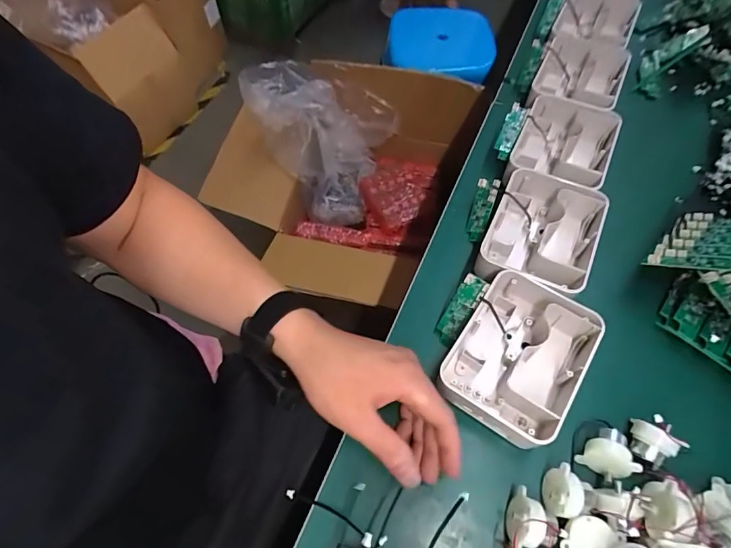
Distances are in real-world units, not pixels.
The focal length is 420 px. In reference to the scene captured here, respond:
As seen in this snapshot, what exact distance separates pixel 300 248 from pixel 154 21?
974 mm

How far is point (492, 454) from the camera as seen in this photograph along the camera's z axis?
1.181 feet

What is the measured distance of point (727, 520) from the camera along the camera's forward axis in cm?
26.7

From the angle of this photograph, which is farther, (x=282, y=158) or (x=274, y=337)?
(x=282, y=158)

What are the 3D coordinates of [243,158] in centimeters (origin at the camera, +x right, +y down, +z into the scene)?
(-33.2, -31.4, 113.2)

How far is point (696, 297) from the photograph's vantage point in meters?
0.384

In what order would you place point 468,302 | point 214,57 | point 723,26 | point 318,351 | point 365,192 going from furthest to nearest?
point 214,57
point 365,192
point 723,26
point 468,302
point 318,351

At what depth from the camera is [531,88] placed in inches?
20.15

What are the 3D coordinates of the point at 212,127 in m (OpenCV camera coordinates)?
(-0.629, -0.598, 1.701)

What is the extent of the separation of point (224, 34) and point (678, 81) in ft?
5.054

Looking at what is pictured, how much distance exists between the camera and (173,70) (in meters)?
1.404

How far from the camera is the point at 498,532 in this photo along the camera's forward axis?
12.48 inches

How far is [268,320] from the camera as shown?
33.1cm

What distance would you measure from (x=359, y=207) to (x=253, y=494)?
0.743 meters

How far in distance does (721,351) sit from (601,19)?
46.0 cm

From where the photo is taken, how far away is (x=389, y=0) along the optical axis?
5.694ft

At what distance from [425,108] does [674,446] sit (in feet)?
2.620

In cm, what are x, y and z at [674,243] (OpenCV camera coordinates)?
(29.1, -2.9, 39.1)

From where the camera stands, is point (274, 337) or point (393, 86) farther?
point (393, 86)

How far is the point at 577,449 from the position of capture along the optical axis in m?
0.343

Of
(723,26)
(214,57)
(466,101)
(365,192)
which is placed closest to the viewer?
(723,26)

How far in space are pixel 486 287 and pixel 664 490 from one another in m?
0.193

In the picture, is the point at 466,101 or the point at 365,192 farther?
the point at 365,192
